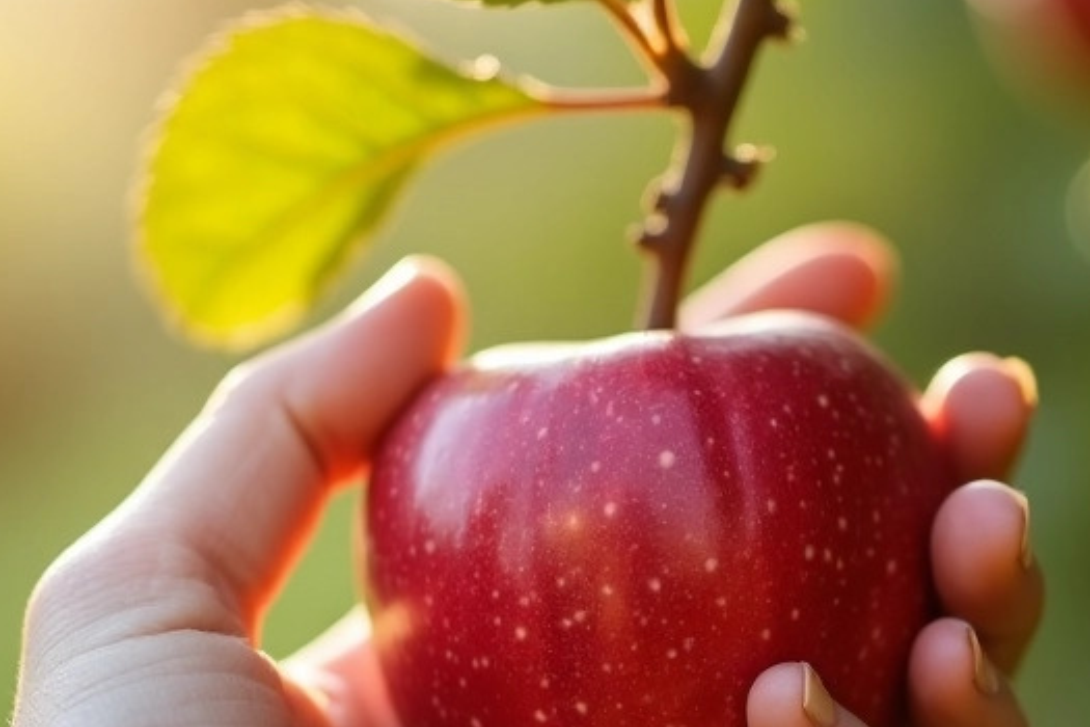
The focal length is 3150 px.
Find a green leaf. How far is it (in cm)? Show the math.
Pixel: (293, 160)
Edge pixels: (152, 277), (424, 55)
Span in pixels = √((424 − 152)² + (277 − 55)²) = 351 px
Physical span ≈ 4.6 cm
Distance from the camera = focal length × physical span ÷ span in pixels = 3150 × 4.6 ÷ 351 = 41.3 cm
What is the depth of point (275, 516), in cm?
44.8
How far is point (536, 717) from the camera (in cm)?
39.3
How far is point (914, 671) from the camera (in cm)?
40.0
